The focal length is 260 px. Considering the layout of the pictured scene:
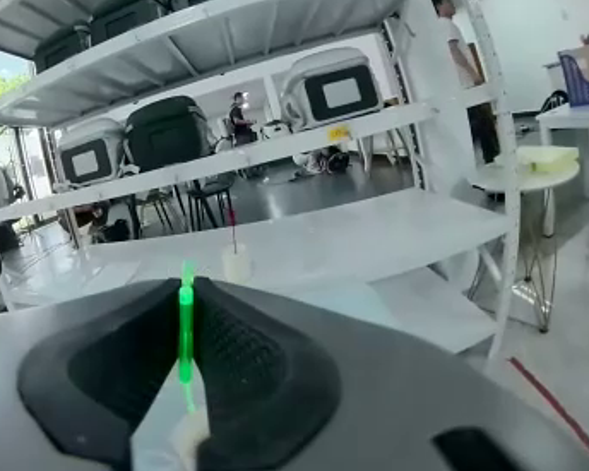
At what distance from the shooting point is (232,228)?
1.29 m

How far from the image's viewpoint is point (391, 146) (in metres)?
3.15

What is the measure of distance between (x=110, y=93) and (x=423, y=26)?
151.5cm

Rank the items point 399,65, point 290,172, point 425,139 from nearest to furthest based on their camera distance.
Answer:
1. point 399,65
2. point 425,139
3. point 290,172

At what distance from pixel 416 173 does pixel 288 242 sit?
816 mm

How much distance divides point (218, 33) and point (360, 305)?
89.3 centimetres

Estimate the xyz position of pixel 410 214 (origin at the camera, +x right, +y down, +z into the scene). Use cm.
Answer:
(46.9, -6.5, 110.7)

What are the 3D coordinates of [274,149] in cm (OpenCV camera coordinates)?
(-4.3, -21.5, 65.0)

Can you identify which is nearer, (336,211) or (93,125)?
(93,125)

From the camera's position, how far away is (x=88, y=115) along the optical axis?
0.97 metres

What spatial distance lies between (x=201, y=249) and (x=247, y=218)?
1.67 m

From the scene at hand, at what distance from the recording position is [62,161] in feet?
2.25

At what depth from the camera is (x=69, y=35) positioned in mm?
481

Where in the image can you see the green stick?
[185,339]

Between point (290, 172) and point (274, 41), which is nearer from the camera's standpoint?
point (274, 41)

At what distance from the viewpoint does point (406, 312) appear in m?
0.69

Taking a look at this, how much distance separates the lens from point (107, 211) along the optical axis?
2.73 metres

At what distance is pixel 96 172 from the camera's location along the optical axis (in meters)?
0.72
